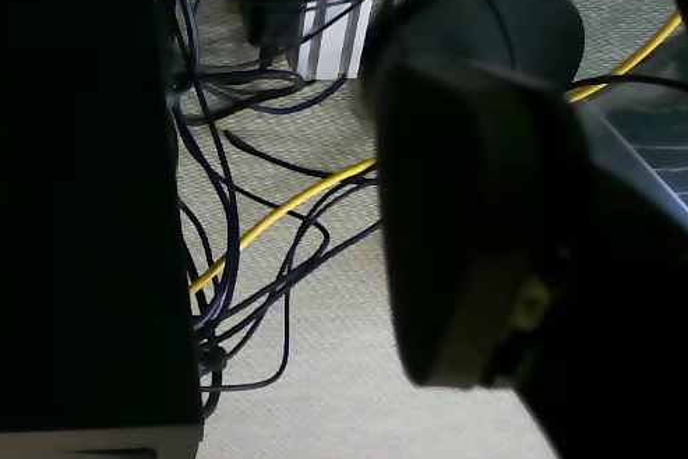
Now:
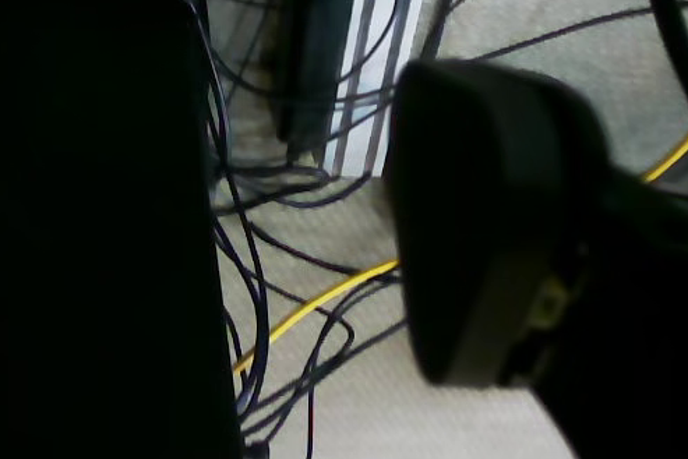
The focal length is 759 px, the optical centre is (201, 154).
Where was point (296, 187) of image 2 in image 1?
[271, 92]
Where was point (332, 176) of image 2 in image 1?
[307, 80]
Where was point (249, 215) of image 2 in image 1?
[222, 124]
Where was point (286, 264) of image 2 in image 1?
[265, 171]
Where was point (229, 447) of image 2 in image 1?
[183, 355]
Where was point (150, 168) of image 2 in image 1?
[105, 74]
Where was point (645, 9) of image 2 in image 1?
out of view
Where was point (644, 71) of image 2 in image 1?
out of view
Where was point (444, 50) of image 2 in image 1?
out of view
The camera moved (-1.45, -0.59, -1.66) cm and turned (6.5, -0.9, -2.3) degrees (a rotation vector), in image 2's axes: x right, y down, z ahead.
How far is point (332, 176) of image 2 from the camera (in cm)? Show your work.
Match in image 1: (307, 80)
Lens distortion: small
Without the rotation = (307, 80) rotated by (-6.5, 0.9, 2.3) degrees = (320, 171)
Disparity in x = 320 - 332 = -12 px
Pixels from centre = 320 - 201 = 119 px
Depth = (focal length * move right - pixels from centre * move ahead) / disparity = (759 * (-1.45) - 119 * (-1.66)) / (-12) = (-1100.55 - (-197.54)) / (-12) = -903.01 / (-12) = 75.3 cm
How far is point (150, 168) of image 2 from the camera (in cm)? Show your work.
Match in image 1: (105, 74)
Lens distortion: small
Without the rotation = (105, 74) rotated by (-6.5, 0.9, 2.3) degrees = (119, 157)
Disparity in x = 119 - 150 = -31 px
Pixels from centre = 119 - 201 = -82 px
Depth = (focal length * move right - pixels from centre * move ahead) / disparity = (759 * (-1.45) - (-82) * (-1.66)) / (-31) = (-1100.55 - 136.12) / (-31) = -1236.67 / (-31) = 39.9 cm
